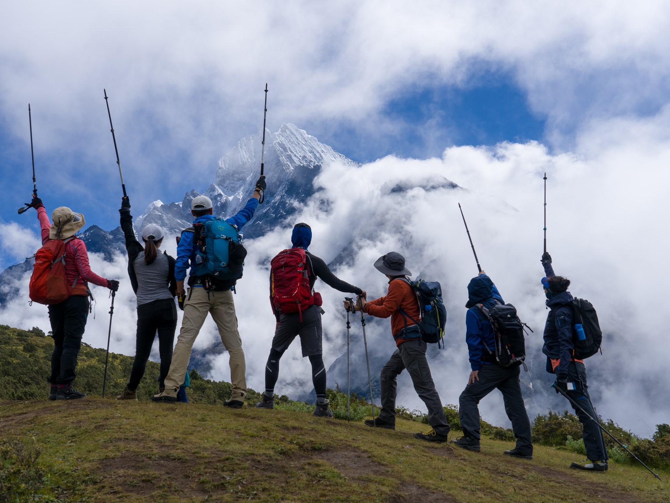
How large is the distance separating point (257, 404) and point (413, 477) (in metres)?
3.46

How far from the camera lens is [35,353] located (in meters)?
14.6

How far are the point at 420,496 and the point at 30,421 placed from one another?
4.27m

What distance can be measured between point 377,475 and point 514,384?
3.45m

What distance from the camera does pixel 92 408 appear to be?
19.7 ft

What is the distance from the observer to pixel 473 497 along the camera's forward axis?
417 centimetres

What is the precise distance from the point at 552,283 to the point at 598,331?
880 millimetres

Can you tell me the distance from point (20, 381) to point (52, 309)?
5.85 m

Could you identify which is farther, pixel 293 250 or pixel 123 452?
pixel 293 250

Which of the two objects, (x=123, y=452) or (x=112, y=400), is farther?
(x=112, y=400)

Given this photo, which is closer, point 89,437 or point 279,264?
point 89,437

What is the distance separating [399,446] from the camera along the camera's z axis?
5724mm

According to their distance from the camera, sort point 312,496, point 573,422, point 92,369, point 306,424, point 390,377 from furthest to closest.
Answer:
point 92,369 > point 573,422 > point 390,377 > point 306,424 > point 312,496

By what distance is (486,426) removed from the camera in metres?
11.2

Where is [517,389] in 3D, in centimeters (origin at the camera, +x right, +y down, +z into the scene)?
(263, 198, 698)

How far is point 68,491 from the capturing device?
11.7 feet

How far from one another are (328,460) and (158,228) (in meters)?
4.32

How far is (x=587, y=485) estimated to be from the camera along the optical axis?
5298mm

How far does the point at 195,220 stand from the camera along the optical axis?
7236 mm

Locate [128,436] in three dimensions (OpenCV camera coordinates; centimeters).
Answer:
(-200, 179, 475)

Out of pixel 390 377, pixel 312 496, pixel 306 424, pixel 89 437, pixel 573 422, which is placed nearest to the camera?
pixel 312 496

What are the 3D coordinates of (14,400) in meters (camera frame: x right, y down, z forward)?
(-4.71, 2.19, 7.24)

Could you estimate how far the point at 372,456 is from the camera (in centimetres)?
493
